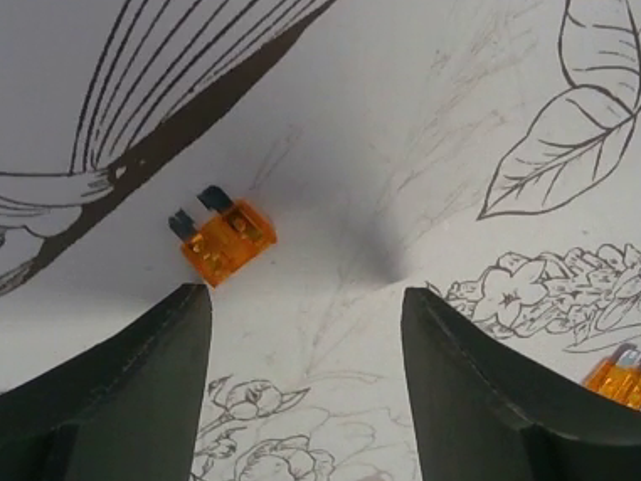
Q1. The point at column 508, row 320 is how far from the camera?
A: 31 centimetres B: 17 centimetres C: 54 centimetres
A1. B

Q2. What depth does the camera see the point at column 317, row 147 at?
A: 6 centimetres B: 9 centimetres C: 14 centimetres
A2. C

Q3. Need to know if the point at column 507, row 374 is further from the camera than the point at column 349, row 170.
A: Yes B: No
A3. B

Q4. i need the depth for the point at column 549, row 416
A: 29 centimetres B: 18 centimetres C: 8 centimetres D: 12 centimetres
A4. C

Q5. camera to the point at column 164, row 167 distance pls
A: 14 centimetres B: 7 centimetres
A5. A

